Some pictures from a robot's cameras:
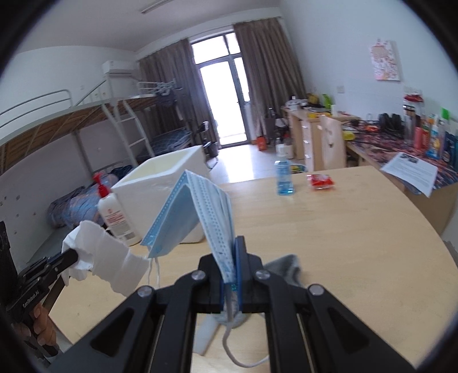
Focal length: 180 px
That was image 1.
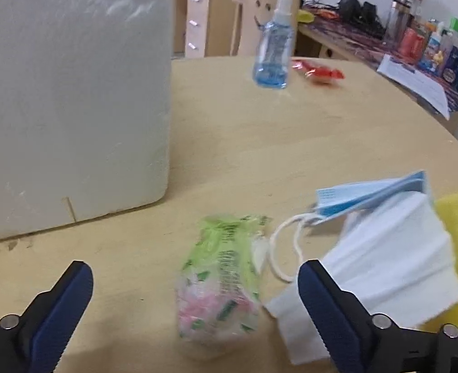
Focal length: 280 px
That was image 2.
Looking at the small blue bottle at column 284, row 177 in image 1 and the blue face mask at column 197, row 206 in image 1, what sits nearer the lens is the blue face mask.
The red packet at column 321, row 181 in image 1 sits 15.8 inches from the camera.
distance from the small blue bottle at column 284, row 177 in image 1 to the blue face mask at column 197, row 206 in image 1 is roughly 13.5 inches
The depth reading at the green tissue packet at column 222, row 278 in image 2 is 5.1 inches.
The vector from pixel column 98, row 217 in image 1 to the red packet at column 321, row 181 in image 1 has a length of 60.2 inches.
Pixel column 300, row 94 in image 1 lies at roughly 112.2 inches from the camera.
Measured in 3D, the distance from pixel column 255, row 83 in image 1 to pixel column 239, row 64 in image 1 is 24.0 inches.
